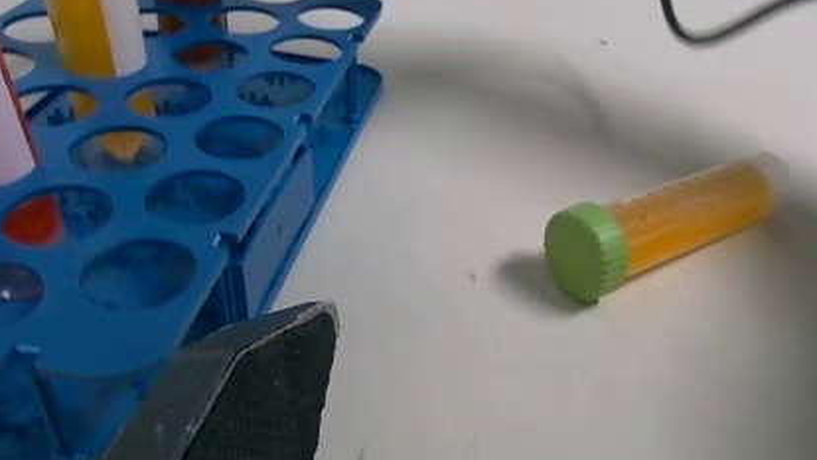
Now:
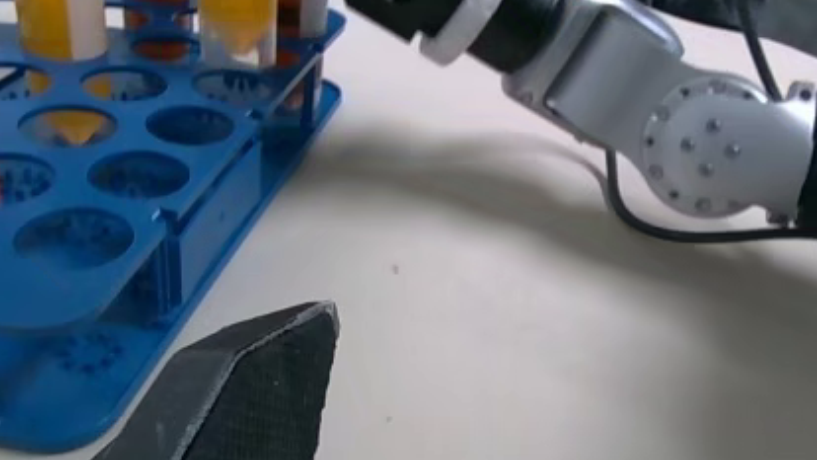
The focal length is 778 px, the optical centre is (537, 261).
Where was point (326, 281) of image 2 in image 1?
[389, 284]
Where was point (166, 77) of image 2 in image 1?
[210, 86]
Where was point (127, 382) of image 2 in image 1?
hidden
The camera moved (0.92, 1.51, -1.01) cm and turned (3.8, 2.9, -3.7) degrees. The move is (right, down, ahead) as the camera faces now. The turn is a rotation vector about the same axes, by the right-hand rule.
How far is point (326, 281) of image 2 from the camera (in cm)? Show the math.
In image 1: (389, 284)
Lens distortion: small
Without the rotation = (389, 284) rotated by (-3.8, -2.9, 3.7) degrees = (344, 325)
Parallax in y = 325 - 281 = 44 px
Pixels from centre = 325 - 261 = 64 px
Depth = (focal length * move down - pixels from centre * move ahead) / parallax = (778 * 1.51 - 64 * (-1.01)) / 44 = (1174.78 - (-64.64)) / 44 = 1239.42 / 44 = 28.2 cm
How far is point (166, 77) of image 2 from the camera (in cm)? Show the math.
In image 1: (210, 86)
Lens distortion: small
Without the rotation = (210, 86) rotated by (-3.8, -2.9, 3.7) degrees = (178, 114)
Parallax in y = 114 - 77 = 37 px
Pixels from centre = 114 - 261 = -147 px
Depth = (focal length * move down - pixels from centre * move ahead) / parallax = (778 * 1.51 - (-147) * (-1.01)) / 37 = (1174.78 - 148.47) / 37 = 1026.31 / 37 = 27.7 cm
